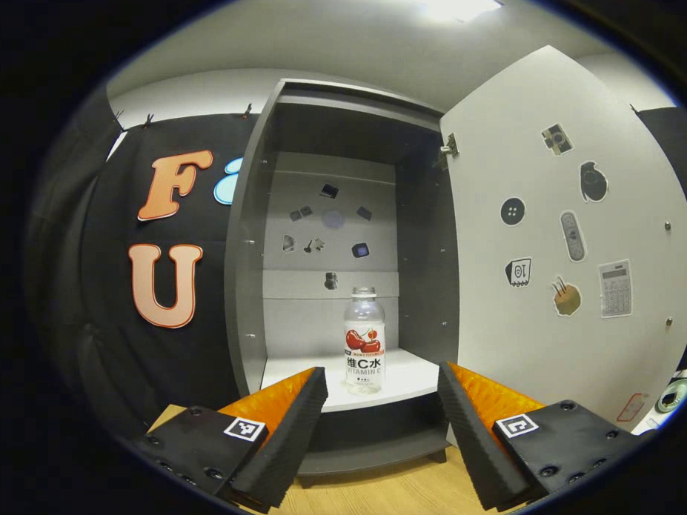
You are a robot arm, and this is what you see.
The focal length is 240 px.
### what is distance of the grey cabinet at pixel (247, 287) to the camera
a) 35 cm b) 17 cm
a

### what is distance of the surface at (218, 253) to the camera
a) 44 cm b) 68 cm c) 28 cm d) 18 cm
b

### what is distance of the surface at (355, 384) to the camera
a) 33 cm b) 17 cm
a

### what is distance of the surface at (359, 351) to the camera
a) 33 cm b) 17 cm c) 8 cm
a

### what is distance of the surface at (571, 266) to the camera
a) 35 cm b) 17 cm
b

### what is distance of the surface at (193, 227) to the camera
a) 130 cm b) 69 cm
b

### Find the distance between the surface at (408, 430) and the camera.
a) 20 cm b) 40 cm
b

